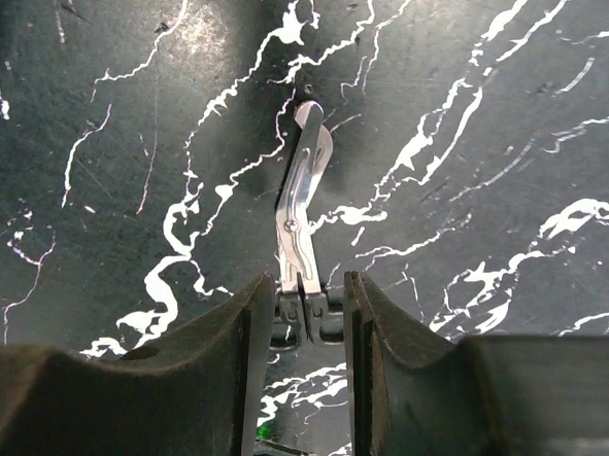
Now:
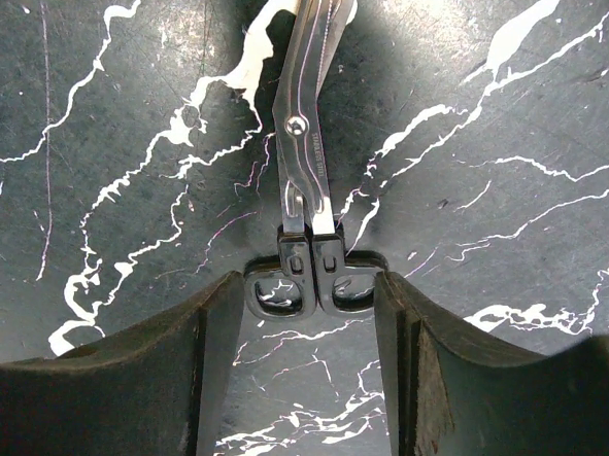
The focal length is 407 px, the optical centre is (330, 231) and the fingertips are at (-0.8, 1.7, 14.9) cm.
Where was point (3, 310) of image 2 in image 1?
[102, 249]
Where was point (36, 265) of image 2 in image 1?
[138, 196]
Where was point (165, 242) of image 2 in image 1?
[267, 157]
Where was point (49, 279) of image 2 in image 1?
[150, 211]
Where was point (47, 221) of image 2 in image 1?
[152, 145]
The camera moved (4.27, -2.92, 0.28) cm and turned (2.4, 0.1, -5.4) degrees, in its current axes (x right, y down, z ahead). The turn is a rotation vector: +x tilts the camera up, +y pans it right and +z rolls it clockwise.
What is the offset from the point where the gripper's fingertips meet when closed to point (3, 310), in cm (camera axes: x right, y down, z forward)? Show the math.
Match in image 1: (102, 249)
Lens distortion: small
With the camera's turn undone = (102, 249) rotated by (-2.4, -0.1, 5.4) degrees = (99, 244)
Disparity in x = 99 - 3 = 96 px
Pixels from centre = 99 - 330 = -231 px
Depth = (focal length * move right - pixels from centre * move ahead) / disparity = (407 * 4.27 - (-231) * 0.28) / 96 = (1737.89 - (-64.68)) / 96 = 1802.57 / 96 = 18.8 cm
Right of the camera ≈ -15.3 cm
Down from the camera ≈ 3.7 cm
Offset = (right, down, depth) - fingertips = (-15.3, 3.7, 18.8) - (-0.8, 1.7, 14.9) = (-14.5, 2.0, 3.9) cm
Between the fingers? no
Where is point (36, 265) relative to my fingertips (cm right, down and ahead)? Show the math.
Match in image 1: (138, 196)
Lens distortion: small
With the camera's turn undone = (138, 196) rotated by (-2.4, -0.1, 5.4) degrees = (141, 195)
Disparity in x = 141 - 36 = 105 px
Pixels from centre = 141 - 330 = -189 px
Depth = (focal length * move right - pixels from centre * move ahead) / disparity = (407 * 4.27 - (-189) * 0.28) / 105 = (1737.89 - (-52.92)) / 105 = 1790.81 / 105 = 17.1 cm
Right of the camera ≈ -12.6 cm
Down from the camera ≈ 1.4 cm
Offset = (right, down, depth) - fingertips = (-12.6, 1.4, 17.1) - (-0.8, 1.7, 14.9) = (-11.8, -0.3, 2.2) cm
Between the fingers? no
